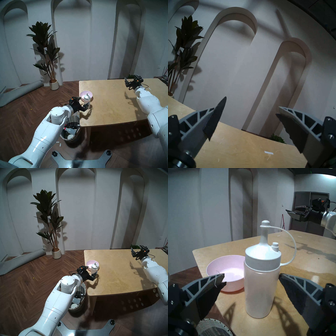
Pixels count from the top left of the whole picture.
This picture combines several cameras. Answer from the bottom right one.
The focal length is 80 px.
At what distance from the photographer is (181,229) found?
1.21 metres

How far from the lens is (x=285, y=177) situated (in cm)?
263.7

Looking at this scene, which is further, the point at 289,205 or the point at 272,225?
the point at 289,205

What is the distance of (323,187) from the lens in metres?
2.36

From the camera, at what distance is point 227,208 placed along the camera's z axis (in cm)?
146.9

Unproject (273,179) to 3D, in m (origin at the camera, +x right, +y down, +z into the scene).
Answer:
(0.606, -2.049, 2.017)

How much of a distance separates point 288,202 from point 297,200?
1.878 ft

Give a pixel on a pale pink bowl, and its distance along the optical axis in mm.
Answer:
[227,269], 262 mm

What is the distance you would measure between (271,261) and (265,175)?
263.0 centimetres

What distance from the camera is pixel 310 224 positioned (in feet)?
10.41

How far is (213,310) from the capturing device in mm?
802

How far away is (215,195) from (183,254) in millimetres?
1172

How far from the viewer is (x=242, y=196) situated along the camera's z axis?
1797 millimetres

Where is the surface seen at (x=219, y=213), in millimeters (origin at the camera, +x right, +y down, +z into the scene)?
(-579, -696, 1408)

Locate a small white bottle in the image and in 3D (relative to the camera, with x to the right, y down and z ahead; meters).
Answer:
(259, 291), at (0.010, 0.052, 0.106)

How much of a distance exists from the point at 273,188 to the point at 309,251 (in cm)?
251.6

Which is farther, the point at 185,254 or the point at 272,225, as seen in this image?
the point at 272,225

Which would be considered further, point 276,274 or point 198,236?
point 198,236

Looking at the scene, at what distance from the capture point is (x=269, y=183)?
1.98 meters
